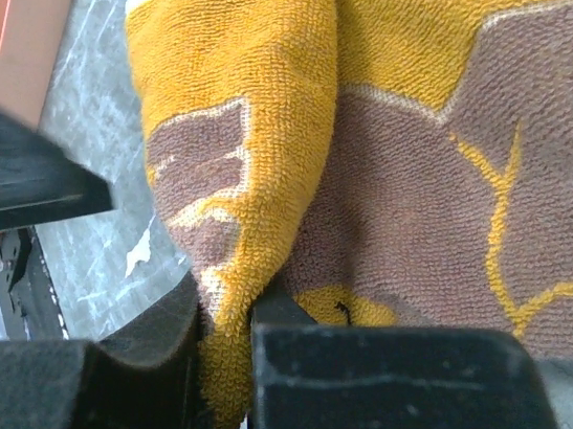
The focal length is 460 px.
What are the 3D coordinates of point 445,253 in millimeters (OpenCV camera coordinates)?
(40, 10, 119)

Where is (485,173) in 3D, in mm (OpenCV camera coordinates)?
(48, -10, 113)

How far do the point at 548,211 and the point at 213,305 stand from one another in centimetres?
7.8

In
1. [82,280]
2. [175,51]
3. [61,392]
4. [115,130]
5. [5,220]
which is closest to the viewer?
[61,392]

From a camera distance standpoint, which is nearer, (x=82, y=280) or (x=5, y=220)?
(x=5, y=220)

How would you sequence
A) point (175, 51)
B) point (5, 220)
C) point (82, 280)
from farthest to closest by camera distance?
point (82, 280) → point (5, 220) → point (175, 51)

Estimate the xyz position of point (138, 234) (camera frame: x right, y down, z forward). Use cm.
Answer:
(-8.6, 1.2, 25.8)

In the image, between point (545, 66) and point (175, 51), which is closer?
point (545, 66)

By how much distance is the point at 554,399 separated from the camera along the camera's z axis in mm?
114

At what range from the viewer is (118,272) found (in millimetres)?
274

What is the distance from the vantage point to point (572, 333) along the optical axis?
0.107m

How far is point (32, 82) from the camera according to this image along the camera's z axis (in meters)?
0.362

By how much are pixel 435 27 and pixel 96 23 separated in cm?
26.9

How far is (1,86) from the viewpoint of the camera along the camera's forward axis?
350 millimetres

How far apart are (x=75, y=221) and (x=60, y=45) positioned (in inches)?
5.86

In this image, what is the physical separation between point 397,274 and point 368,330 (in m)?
0.093

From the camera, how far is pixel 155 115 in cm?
12.0

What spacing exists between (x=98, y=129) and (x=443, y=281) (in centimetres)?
25.8

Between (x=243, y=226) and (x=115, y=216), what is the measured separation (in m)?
0.206

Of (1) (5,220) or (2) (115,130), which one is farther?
(2) (115,130)

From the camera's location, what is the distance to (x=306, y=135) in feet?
0.356

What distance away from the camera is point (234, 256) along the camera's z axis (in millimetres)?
97

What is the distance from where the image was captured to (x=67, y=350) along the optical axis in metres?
0.033
